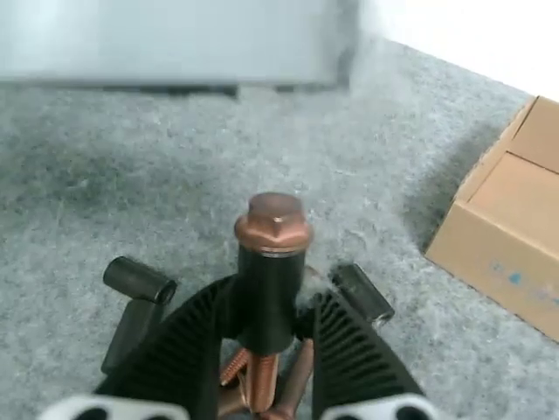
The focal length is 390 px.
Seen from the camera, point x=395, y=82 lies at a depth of 15.7 in.
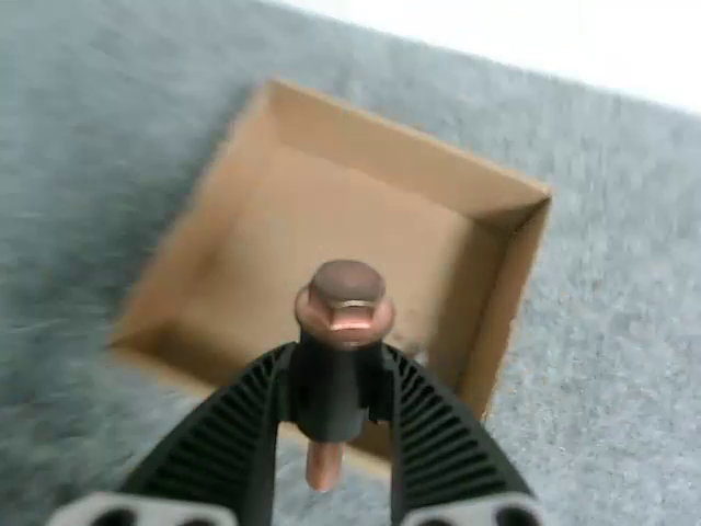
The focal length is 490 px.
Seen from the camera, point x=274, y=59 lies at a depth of 12.8 in.
